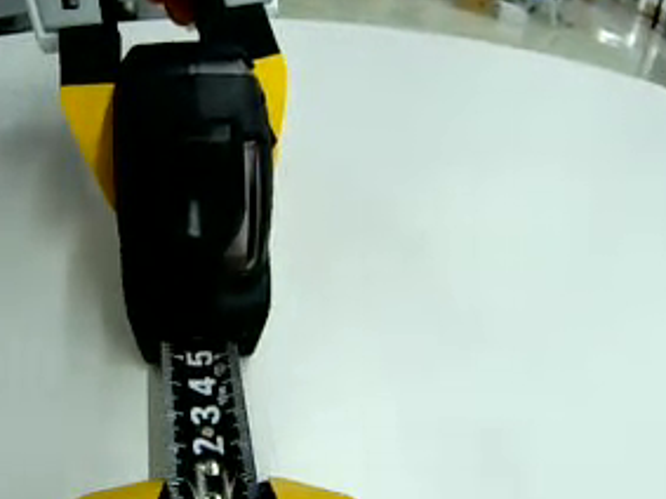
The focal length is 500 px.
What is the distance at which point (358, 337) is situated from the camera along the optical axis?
185 millimetres

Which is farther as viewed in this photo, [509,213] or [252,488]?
[509,213]

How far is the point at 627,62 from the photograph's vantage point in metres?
3.657

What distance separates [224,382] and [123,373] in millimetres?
40

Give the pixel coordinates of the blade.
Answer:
(203,429)

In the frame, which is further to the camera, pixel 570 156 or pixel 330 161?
pixel 570 156

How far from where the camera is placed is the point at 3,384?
136mm

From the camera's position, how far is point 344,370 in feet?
0.565

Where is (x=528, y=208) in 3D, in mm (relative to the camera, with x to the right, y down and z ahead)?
(115, -22, 276)

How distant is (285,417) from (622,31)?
5.502m

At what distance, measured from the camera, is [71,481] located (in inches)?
4.73

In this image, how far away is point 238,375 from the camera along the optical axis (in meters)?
0.144

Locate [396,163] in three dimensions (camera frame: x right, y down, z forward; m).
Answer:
(0.038, -0.049, 0.286)

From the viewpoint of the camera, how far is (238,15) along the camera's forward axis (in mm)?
180

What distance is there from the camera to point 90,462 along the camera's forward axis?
0.126 metres

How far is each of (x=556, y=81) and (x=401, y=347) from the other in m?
0.436

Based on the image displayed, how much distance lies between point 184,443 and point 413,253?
0.461 ft

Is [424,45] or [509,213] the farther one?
[424,45]
